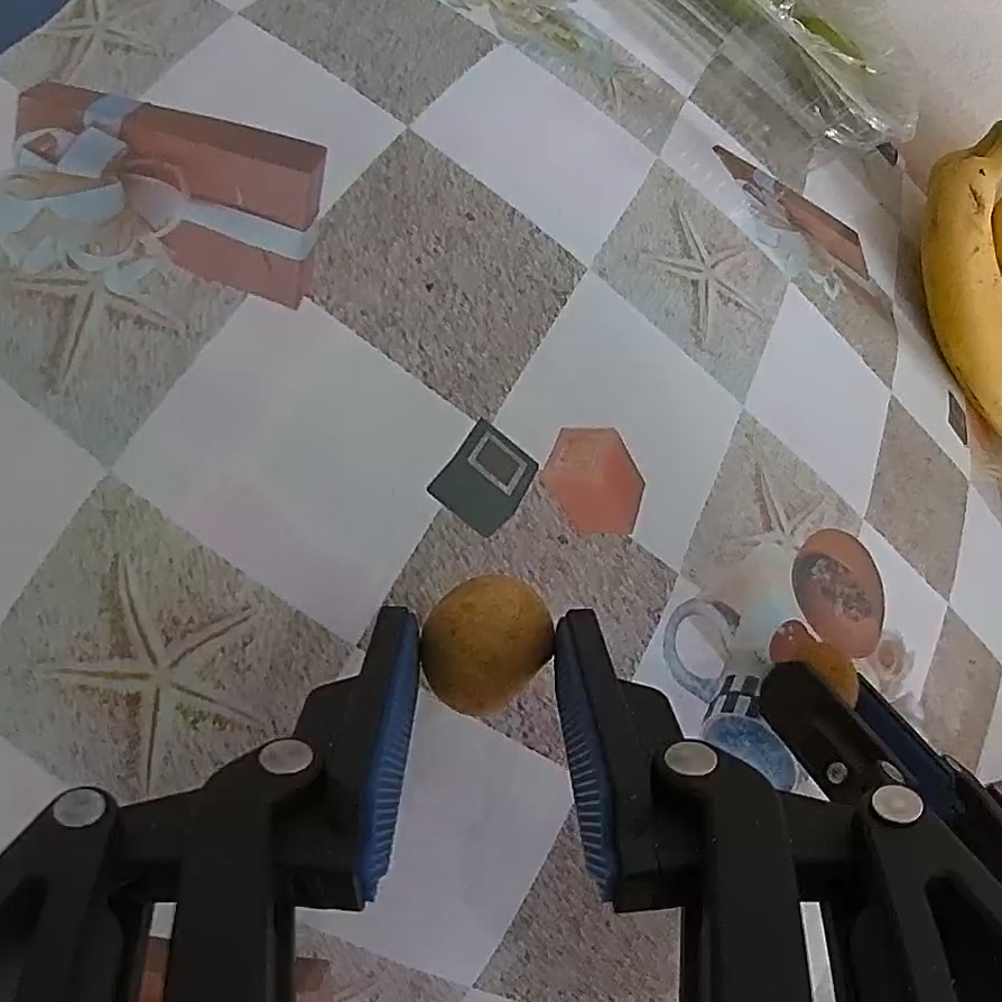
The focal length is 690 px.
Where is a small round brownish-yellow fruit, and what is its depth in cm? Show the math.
Pixel: (490, 643)
Edges: (430, 689), (539, 594)
Size in the image = sqrt((539 - 430)^2 + (689 - 594)^2) = 145 px
Actual size: about 2.7 cm
Depth = focal length * actual size / size in the image = 690 * 2.7 / 145 = 12.8 cm
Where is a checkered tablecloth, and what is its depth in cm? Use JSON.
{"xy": [266, 374], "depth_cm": 15.2}
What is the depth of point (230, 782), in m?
0.068
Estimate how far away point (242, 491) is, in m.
0.143
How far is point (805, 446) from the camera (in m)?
0.214
